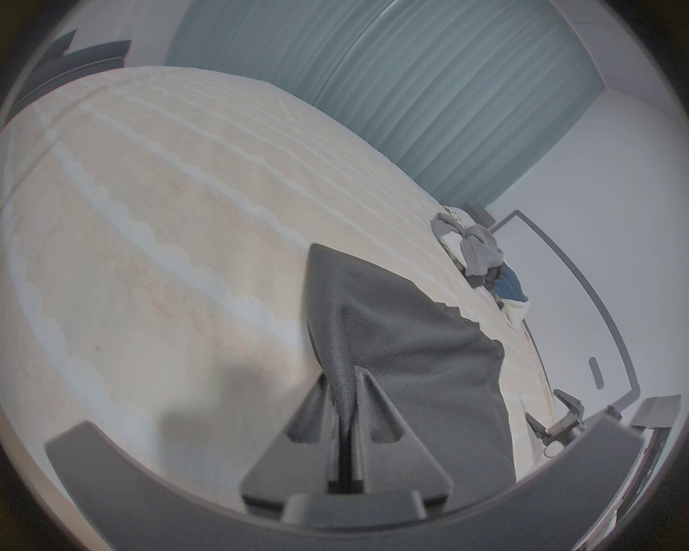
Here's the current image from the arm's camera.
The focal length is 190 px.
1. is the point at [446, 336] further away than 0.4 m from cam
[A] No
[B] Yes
[A]
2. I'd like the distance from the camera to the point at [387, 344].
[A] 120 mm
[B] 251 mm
[A]
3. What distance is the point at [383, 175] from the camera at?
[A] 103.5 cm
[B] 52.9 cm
[B]
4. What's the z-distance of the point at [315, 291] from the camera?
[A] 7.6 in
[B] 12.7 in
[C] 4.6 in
[C]
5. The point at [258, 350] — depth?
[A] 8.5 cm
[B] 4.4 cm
[A]
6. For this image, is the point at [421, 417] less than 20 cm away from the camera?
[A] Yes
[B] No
[A]
